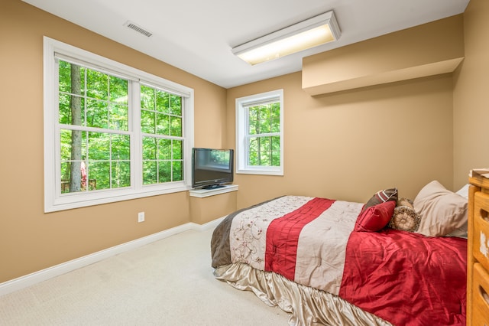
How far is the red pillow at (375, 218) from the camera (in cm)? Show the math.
Endpoints: (354, 230), (395, 201)
Actual size: about 40.4 cm
Apparent size = sqrt((395 - 354)^2 + (230 - 201)^2) = 50 px
Focal length: about 210 px
Depth = focal length * actual size / apparent size = 210 * 40.4 / 50 = 169.7 cm
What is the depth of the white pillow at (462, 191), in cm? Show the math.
Endpoints: (468, 183), (461, 196)
Actual size: about 11.5 cm
Apparent size = sqrt((468 - 461)^2 + (196 - 183)^2) = 15 px
Depth = focal length * actual size / apparent size = 210 * 11.5 / 15 = 161.0 cm
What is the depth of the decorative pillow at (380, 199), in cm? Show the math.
Endpoints: (363, 206), (398, 198)
Actual size: about 35.0 cm
Apparent size = sqrt((398 - 363)^2 + (206 - 198)^2) = 36 px
Depth = focal length * actual size / apparent size = 210 * 35.0 / 36 = 204.2 cm
